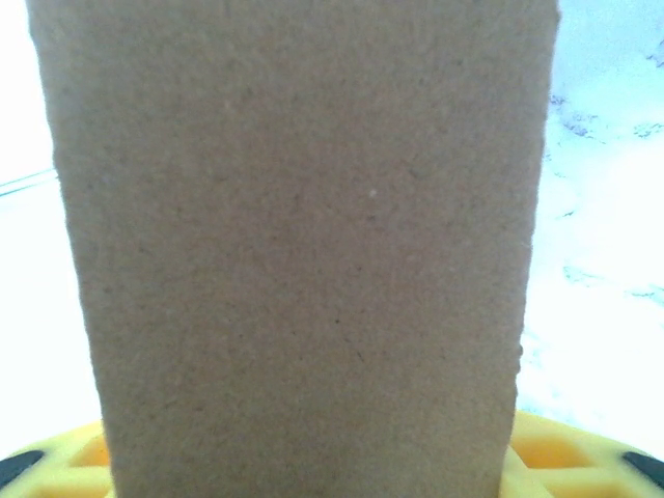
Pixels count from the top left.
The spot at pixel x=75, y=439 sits 2.7 inches from the camera.
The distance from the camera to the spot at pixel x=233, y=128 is 1.8 inches.
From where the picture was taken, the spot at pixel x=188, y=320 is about 2.0 inches away.
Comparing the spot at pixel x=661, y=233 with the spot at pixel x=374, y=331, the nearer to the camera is the spot at pixel x=374, y=331.
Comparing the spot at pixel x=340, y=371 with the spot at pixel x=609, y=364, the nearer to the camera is the spot at pixel x=340, y=371.
